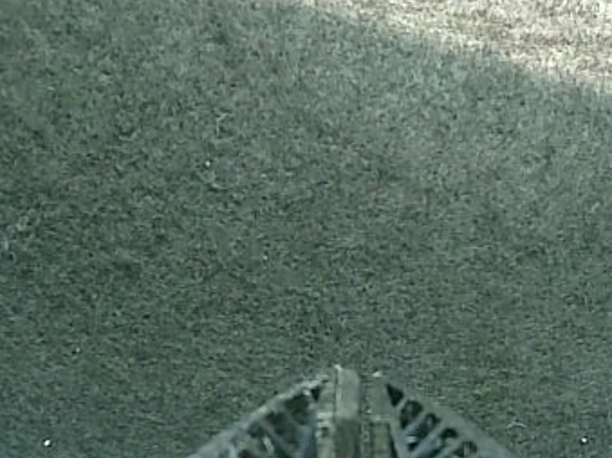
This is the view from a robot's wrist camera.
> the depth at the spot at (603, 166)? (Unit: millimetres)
204
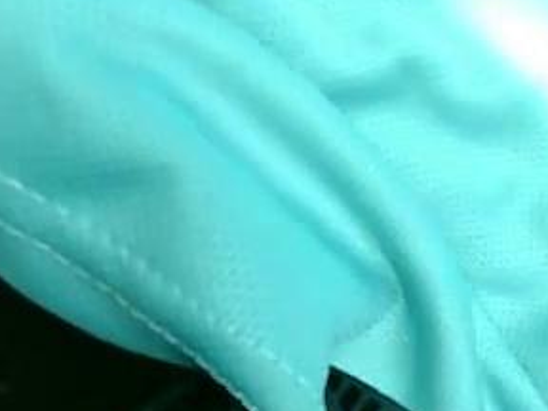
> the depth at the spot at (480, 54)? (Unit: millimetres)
146
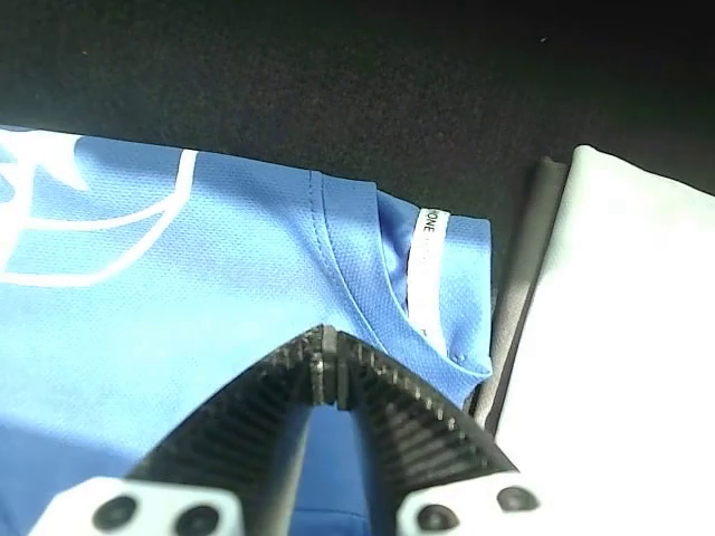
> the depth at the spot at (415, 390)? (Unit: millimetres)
106
